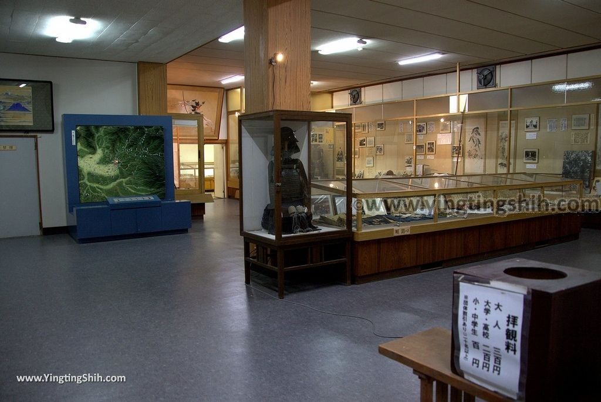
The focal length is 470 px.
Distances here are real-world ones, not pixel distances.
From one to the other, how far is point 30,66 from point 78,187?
2536 millimetres

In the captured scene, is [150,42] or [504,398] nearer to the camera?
[504,398]

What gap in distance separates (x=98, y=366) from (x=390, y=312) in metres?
2.55

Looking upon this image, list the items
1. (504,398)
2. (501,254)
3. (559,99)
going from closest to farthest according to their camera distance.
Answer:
1. (504,398)
2. (501,254)
3. (559,99)

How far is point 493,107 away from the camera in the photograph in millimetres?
10492

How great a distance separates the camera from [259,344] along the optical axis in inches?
148

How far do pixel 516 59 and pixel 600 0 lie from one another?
381 centimetres

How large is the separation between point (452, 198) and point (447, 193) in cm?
37

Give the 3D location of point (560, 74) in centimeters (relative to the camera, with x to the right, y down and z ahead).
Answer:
(524, -255, 946)

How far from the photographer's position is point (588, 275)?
1.46 m

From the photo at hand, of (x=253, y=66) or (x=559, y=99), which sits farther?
(x=559, y=99)

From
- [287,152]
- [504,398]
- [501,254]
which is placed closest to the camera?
[504,398]

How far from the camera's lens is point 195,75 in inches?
480

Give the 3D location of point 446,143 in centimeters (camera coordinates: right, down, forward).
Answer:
(360, -142, 1152)

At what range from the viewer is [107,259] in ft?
22.7

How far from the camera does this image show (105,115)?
8773 mm

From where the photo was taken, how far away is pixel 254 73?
18.2 feet

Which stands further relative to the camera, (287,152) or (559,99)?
(559,99)

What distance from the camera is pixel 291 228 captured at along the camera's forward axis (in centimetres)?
516

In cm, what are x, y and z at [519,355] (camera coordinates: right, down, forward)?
(63, 44, 134)

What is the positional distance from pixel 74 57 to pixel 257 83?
18.3 feet

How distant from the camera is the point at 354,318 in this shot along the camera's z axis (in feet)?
14.1

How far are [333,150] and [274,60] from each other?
1.25m
